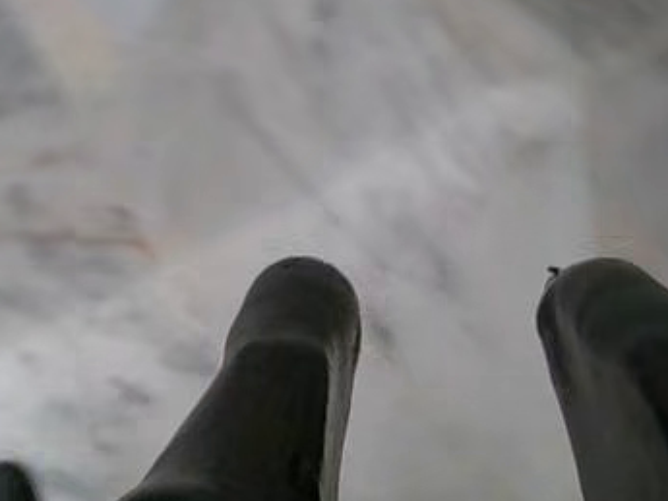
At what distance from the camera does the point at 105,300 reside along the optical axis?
2.267 feet

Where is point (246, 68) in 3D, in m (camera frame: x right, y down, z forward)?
(-0.081, -0.168, 0.720)

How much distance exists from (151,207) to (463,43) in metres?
0.316

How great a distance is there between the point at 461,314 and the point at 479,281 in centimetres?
3.1

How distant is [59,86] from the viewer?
0.759 meters

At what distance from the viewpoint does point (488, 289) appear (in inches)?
25.88

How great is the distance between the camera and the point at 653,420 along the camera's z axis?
0.227 feet

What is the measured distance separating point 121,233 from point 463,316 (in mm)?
309

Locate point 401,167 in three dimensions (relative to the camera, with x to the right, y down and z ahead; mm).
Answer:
(58, -72, 680)

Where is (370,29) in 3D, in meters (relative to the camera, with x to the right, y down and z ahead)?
(0.033, -0.202, 0.715)

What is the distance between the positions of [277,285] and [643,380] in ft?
0.140

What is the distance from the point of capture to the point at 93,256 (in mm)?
700

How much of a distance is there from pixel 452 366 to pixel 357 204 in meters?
0.158

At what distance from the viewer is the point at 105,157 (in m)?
0.721

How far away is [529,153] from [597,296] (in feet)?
1.986

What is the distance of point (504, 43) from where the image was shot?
70.3 cm

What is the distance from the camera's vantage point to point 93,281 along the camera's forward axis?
0.695 metres

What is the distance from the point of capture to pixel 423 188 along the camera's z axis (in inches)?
26.58
